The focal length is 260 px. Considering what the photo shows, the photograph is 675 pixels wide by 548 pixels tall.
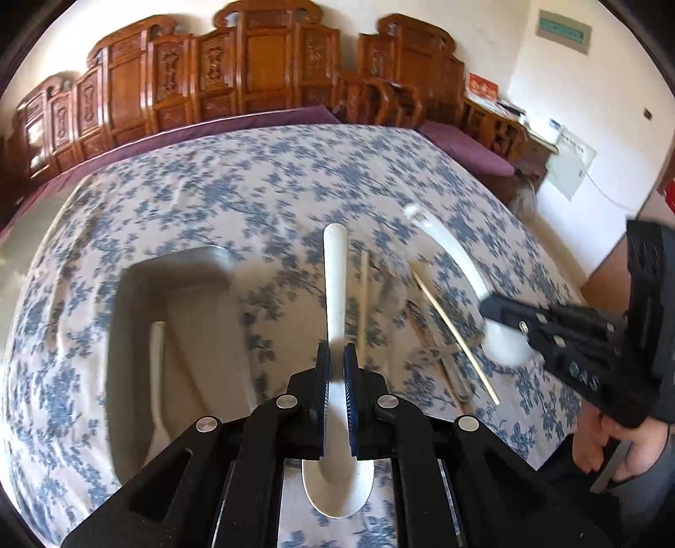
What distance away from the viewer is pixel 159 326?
0.208 m

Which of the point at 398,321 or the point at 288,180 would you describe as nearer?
the point at 398,321

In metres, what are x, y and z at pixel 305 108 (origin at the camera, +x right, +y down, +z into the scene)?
(-0.154, -0.859, 1.026)

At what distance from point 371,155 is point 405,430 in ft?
1.768

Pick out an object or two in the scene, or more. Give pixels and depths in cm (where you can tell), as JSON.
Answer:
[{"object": "grey utensil tray", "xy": [139, 295], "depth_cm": 20.7}, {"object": "white plastic spoon", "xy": [336, 291]}, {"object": "white plastic fork", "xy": [157, 380], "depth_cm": 18.2}]

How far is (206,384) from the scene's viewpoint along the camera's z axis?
194 mm

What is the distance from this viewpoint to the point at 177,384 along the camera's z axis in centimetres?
18.8

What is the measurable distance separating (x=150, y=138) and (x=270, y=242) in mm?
1093

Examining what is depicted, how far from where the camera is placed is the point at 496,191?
3.335 ft

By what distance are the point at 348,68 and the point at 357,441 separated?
1.458 m

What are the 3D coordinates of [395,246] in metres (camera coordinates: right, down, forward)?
(0.074, -0.052, 0.326)

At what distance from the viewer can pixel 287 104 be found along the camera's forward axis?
1.003 metres

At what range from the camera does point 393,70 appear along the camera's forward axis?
998 mm

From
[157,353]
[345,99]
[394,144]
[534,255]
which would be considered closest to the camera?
[157,353]

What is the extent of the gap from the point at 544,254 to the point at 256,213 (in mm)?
514

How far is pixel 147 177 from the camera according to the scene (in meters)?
0.386

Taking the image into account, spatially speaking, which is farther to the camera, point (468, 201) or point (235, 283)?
point (468, 201)

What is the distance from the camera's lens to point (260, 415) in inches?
2.82
